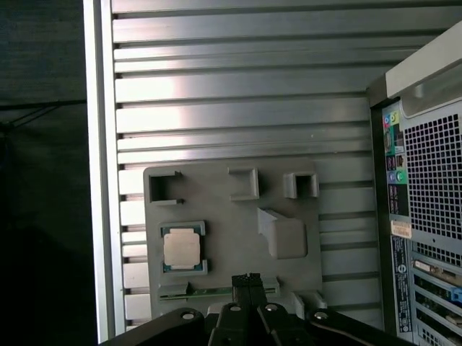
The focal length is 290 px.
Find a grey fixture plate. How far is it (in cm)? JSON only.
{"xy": [233, 248], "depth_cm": 36.2}
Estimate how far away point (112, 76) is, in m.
0.372
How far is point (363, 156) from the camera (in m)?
0.375
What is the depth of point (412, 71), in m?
0.277
